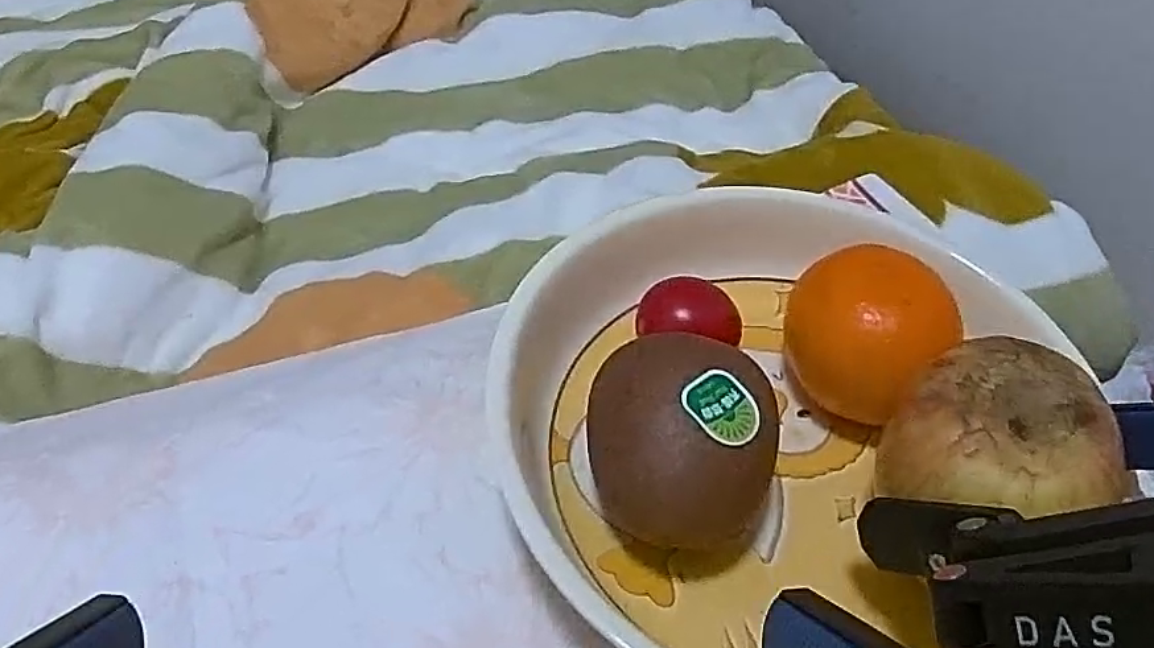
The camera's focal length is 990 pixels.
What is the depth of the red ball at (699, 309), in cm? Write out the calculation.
Real size ≈ 3.1 cm
Edge pixels: (639, 303), (739, 314)
Size in the image = √((739 - 639)² + (314 - 303)²) = 101 px
Distance from the camera = focal length × real size / size in the image = 990 × 3.1 / 101 = 30.4 cm
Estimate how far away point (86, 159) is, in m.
0.614
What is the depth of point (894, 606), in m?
0.252
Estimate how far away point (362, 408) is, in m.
0.304
